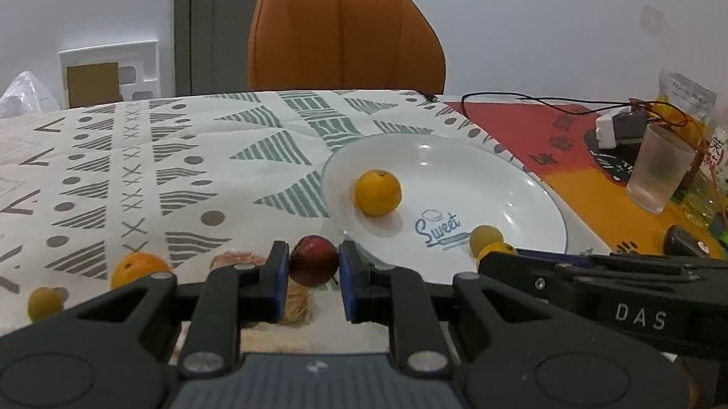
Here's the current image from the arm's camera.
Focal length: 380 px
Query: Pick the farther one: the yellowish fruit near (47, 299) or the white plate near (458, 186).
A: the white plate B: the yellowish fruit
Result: A
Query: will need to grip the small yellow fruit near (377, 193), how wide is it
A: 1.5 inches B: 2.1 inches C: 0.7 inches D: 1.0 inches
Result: A
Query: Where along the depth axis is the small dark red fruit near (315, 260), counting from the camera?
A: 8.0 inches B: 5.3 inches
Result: B
